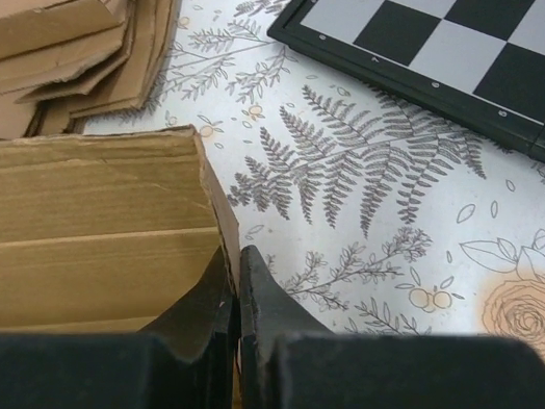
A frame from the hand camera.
Looking at the spot at pixel (234,23) and the spot at pixel (434,64), what sits nearer the lens is the spot at pixel (434,64).
Depth-wise, of the spot at pixel (529,407) and the spot at pixel (356,311), the nearer is the spot at pixel (529,407).
Seen from the camera, the spot at pixel (459,300) lies at a depth of 221 millimeters.
